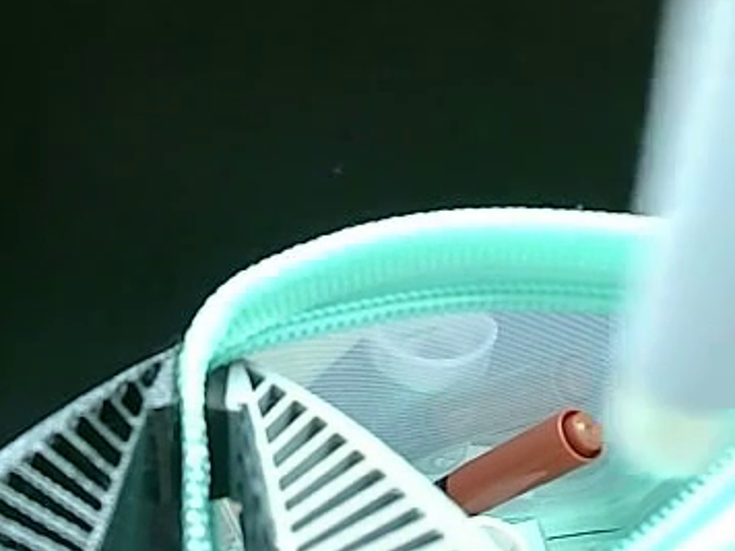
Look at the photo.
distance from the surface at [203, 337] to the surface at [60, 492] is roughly 3.7 centimeters
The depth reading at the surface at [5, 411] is 28.1 centimeters.
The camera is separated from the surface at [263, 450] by 10.9 centimeters.
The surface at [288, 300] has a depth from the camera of 14.3 centimeters.
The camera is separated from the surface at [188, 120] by 30.4 centimeters.
